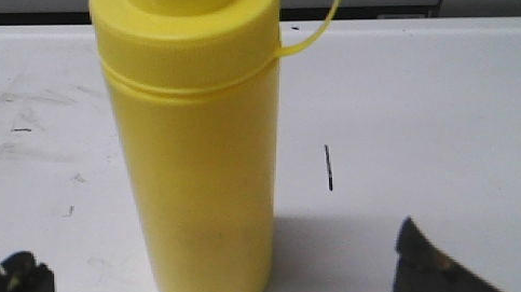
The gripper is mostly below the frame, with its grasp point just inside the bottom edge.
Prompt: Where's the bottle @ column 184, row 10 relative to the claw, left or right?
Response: Left.

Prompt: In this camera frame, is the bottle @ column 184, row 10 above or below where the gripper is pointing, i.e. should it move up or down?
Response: Up.

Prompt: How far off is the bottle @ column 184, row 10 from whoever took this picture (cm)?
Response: About 15.2cm.

